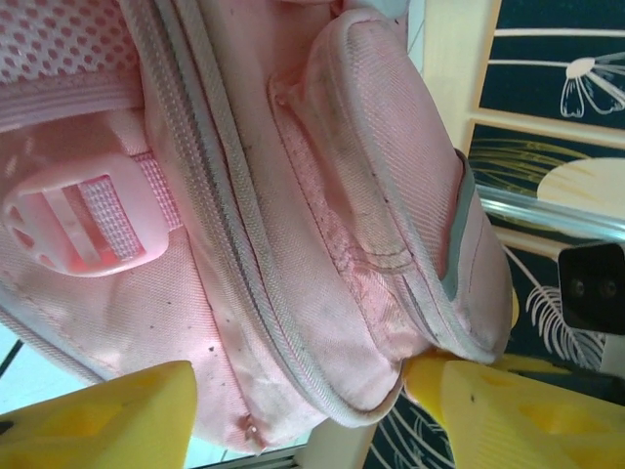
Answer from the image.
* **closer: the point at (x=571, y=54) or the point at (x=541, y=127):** The point at (x=571, y=54).
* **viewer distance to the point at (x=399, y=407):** 80.9 cm.
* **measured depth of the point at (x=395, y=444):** 78.4 cm.
